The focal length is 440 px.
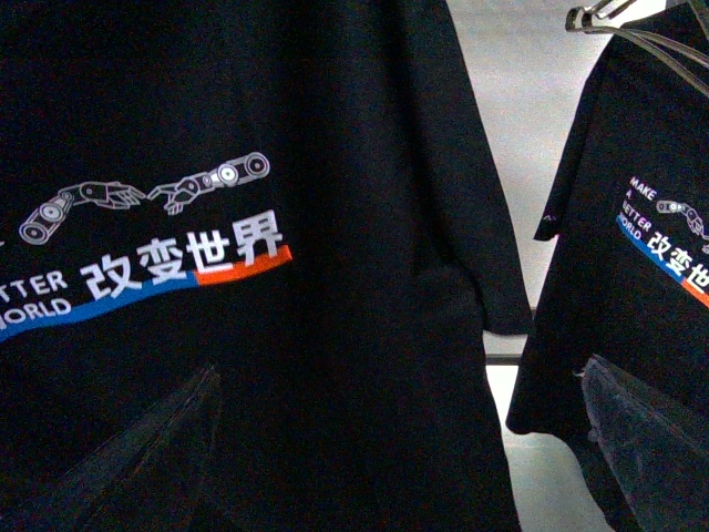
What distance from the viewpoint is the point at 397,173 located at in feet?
0.858

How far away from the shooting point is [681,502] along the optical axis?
0.074 m

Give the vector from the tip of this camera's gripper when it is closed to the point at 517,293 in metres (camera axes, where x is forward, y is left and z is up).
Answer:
(0.210, -0.107, 0.007)

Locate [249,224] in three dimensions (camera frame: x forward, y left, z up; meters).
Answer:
(0.293, 0.070, 0.031)

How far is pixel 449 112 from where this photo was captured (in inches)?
9.79

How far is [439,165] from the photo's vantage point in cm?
26.3

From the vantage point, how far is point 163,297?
308 mm

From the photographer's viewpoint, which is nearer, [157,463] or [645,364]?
[157,463]

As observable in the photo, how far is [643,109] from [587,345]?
16.47 inches

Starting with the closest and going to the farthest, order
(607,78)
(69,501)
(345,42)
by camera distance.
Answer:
(69,501)
(345,42)
(607,78)

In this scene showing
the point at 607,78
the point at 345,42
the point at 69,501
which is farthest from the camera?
the point at 607,78

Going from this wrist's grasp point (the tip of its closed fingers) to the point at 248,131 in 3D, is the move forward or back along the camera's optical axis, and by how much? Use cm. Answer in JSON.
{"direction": "forward", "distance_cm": 16.4}

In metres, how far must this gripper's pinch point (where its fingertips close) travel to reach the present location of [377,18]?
0.201

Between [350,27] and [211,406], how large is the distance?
208mm

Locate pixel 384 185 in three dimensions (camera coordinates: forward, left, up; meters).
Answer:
(0.261, -0.018, 0.051)

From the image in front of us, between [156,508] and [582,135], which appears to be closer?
[156,508]

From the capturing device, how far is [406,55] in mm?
236

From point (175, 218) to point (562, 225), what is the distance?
0.639 meters

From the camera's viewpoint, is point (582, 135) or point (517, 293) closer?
point (517, 293)

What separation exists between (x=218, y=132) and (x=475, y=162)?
0.512ft

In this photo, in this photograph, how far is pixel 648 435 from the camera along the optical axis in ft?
0.264

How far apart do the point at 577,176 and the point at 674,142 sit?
0.168 metres

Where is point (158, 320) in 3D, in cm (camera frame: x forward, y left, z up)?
(31.5, 14.0, -3.5)

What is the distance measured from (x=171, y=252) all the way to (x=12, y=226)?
0.325 ft

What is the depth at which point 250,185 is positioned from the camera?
0.281m

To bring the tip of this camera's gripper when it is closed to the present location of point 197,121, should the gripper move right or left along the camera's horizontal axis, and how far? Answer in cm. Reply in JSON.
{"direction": "left", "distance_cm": 10.2}

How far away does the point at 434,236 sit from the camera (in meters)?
0.293
